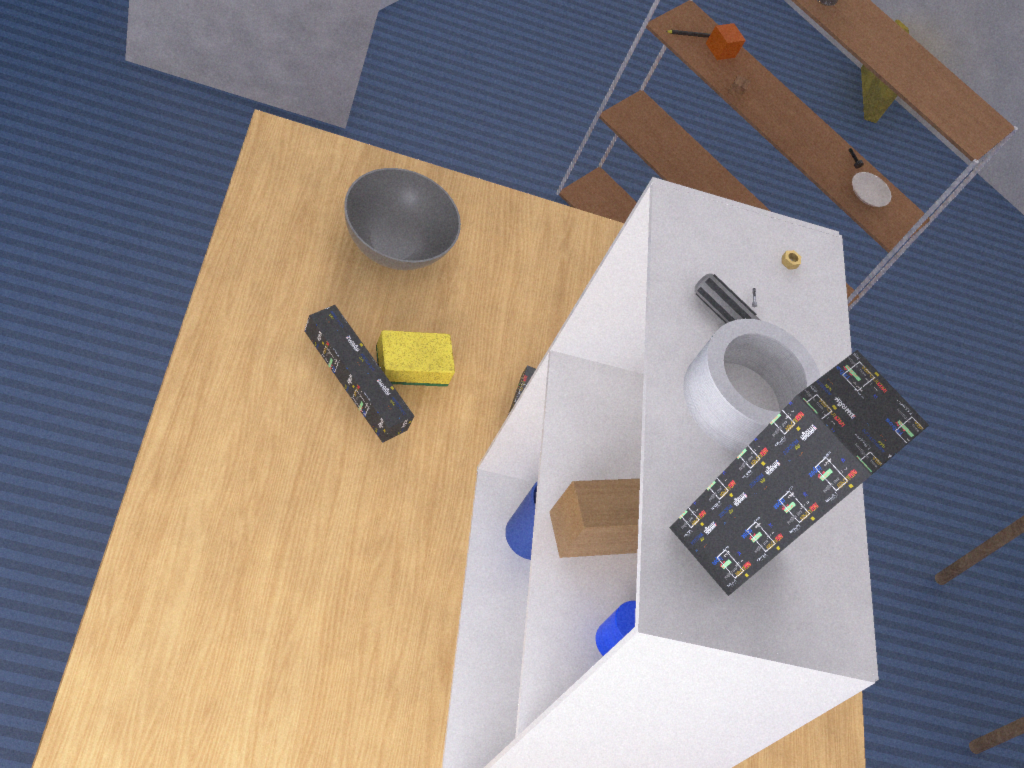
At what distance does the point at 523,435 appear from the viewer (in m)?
1.56

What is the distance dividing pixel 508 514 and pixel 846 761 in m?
0.54

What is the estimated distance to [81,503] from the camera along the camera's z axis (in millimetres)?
2274

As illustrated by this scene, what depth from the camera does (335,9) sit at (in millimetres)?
2658

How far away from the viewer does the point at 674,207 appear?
115.8 centimetres

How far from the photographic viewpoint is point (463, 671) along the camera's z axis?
1.49 meters

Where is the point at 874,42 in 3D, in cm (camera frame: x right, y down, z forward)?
(68.7, -64.7, 233.3)

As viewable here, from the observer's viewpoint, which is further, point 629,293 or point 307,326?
point 307,326

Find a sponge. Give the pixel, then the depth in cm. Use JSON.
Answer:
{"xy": [416, 358], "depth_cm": 166.6}

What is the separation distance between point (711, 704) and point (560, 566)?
10.99 inches

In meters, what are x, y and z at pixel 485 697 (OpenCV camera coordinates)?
(-0.032, 0.377, 1.480)

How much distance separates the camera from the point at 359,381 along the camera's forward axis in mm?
1617

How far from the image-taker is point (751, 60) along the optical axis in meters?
2.65

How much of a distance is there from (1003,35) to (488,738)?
271.6 cm

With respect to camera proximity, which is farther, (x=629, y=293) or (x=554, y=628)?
(x=629, y=293)

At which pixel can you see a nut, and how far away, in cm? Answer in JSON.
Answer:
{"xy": [794, 259], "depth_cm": 116.6}

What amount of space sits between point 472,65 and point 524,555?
192.8cm

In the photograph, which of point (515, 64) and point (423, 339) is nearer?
point (423, 339)

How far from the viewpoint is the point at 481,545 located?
1.58m
